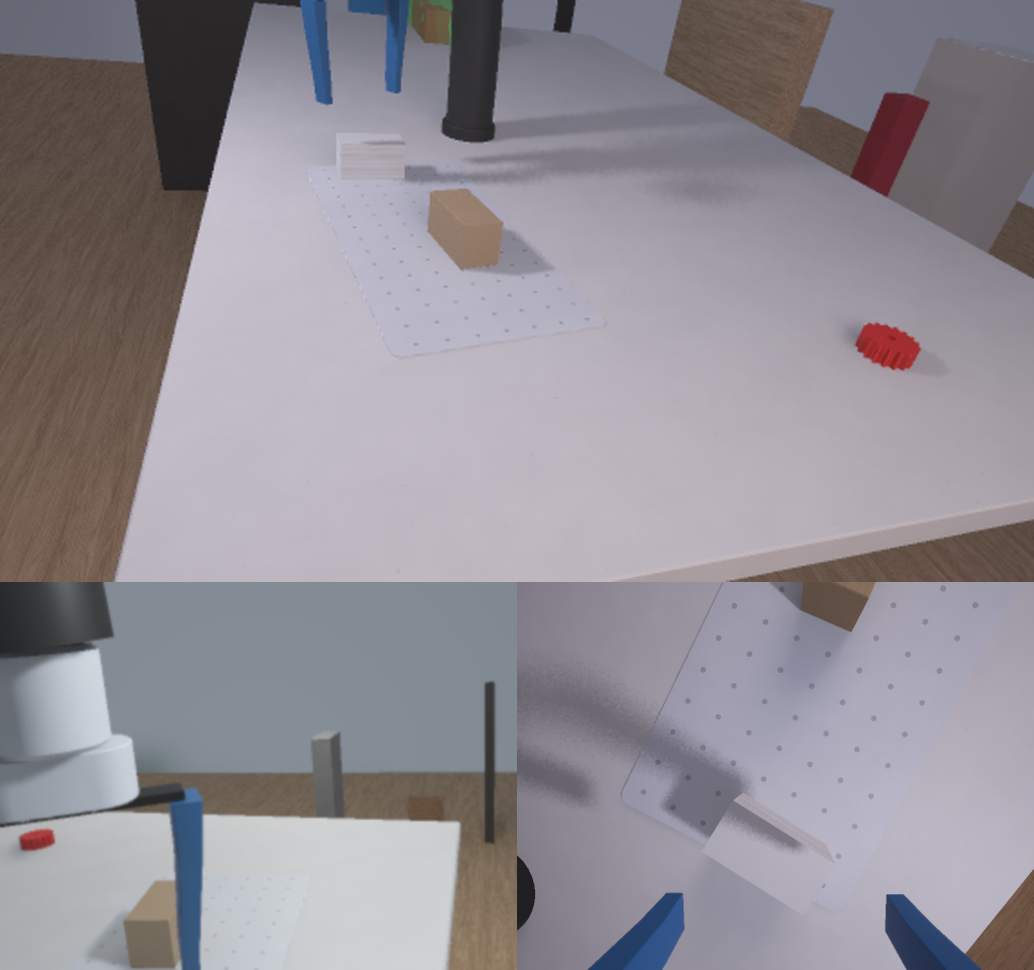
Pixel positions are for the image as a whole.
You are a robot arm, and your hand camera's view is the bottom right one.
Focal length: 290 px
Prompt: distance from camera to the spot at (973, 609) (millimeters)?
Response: 238 mm

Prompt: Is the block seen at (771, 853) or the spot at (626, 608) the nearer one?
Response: The block seen at (771, 853)

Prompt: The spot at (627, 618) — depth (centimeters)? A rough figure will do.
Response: 25 cm

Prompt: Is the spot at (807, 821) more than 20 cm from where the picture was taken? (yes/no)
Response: Yes

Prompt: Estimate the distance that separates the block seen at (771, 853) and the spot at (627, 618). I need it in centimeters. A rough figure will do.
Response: 23 cm

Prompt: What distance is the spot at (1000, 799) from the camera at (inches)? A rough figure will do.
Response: 10 in

